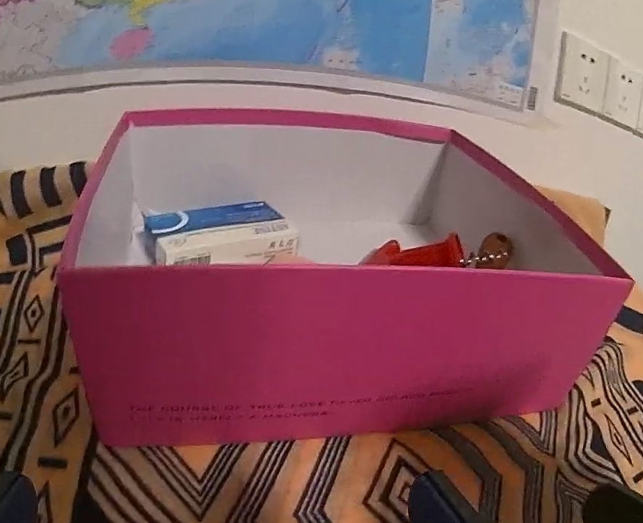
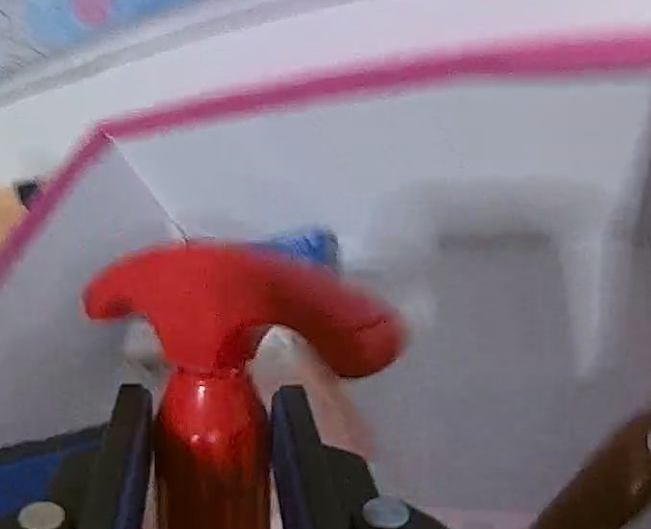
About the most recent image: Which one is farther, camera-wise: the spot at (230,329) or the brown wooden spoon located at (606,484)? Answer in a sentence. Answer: The farther one is the brown wooden spoon located at (606,484).
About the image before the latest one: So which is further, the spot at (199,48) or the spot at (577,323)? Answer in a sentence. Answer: The more distant is the spot at (199,48).
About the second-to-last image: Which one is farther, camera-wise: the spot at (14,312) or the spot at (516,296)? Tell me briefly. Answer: Looks like the spot at (14,312).
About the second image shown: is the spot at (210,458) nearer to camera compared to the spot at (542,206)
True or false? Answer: true
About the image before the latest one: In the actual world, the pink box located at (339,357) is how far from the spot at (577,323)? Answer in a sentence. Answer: It comes to 0.143 metres.
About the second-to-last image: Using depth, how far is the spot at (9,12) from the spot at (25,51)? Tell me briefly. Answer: Close to 0.043 metres.
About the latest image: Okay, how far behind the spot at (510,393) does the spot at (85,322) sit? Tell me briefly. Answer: by 0.076 metres
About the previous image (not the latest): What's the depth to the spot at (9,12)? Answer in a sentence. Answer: I'd estimate 0.290 metres.
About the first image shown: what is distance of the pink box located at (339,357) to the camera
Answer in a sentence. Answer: The depth is 0.191 metres.
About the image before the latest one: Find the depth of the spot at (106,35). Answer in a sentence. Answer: Its depth is about 0.331 metres.
